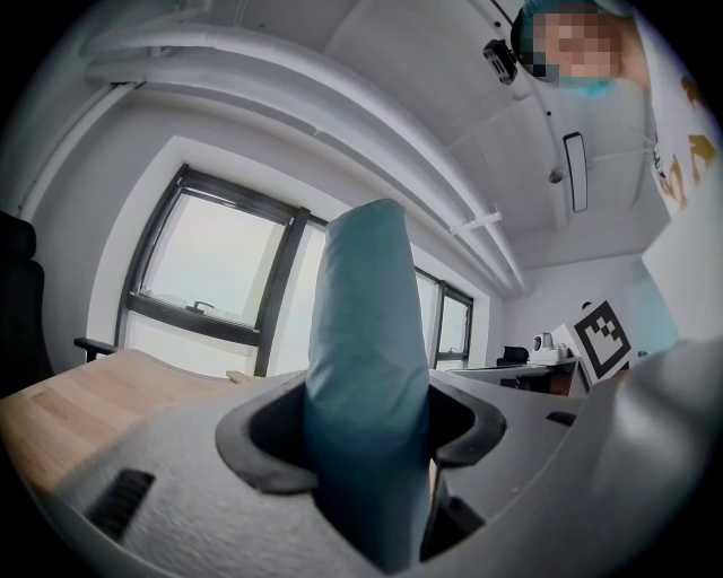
Can you tell if the point at (519, 305) is more than 100 cm away from the camera? Write 1 for yes and 0 for no.
1
Can you tell if the point at (496, 271) is more than 90 cm away from the camera? Write 1 for yes and 0 for no.
1
Can you tell if the point at (490, 280) is more than 90 cm away from the camera? Write 1 for yes and 0 for no.
1
Can you tell if the point at (229, 217) is more than 50 cm away from the camera? Write 1 for yes and 0 for no.
1
